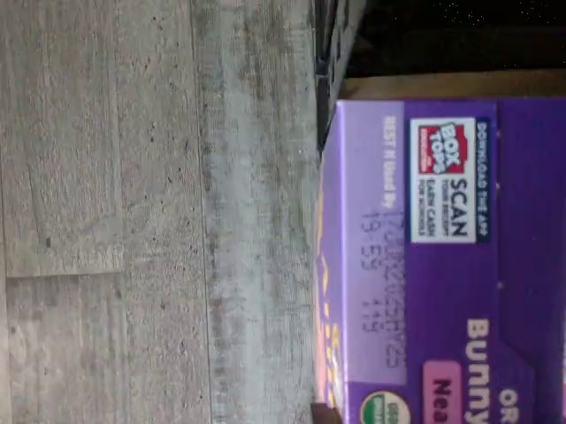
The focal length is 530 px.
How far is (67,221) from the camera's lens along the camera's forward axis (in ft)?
1.25

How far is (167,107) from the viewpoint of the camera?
1.249 ft

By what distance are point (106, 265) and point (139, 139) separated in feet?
0.30

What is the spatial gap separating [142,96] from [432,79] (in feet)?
0.66

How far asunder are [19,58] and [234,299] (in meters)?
0.23

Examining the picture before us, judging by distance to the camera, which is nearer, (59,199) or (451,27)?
(451,27)

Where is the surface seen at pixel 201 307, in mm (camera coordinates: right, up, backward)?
(-64, -62, -381)

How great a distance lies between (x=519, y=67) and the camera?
0.968 feet

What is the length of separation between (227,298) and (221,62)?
0.552 feet

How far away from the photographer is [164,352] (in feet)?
1.25

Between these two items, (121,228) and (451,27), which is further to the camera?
(121,228)

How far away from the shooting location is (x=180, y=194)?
38.1cm

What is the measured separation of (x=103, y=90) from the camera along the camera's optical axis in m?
0.38

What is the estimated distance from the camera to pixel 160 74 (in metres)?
0.38

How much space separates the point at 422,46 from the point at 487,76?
0.218 ft

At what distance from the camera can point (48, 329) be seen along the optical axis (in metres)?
0.38

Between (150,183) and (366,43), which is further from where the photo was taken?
(150,183)

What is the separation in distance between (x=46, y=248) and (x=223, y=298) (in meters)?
0.13

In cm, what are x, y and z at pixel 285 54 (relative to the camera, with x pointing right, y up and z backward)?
(-0.4, 11.9, -38.1)

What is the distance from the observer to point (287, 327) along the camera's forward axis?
38.1 centimetres

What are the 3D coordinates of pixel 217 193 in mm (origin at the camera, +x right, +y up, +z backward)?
(-52, 20, -381)
